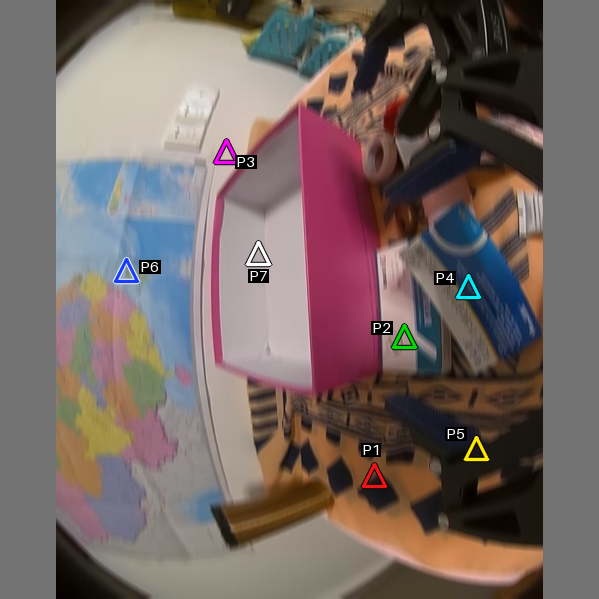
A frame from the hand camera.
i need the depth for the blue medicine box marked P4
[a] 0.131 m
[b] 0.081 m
a
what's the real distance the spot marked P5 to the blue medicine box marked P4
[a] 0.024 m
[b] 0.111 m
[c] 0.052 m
b
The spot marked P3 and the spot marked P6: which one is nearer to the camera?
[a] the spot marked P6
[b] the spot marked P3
a
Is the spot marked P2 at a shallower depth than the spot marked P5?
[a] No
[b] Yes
a
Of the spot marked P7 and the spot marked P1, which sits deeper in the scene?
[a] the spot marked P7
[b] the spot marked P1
a
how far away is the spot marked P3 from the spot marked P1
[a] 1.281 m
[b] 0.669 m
b
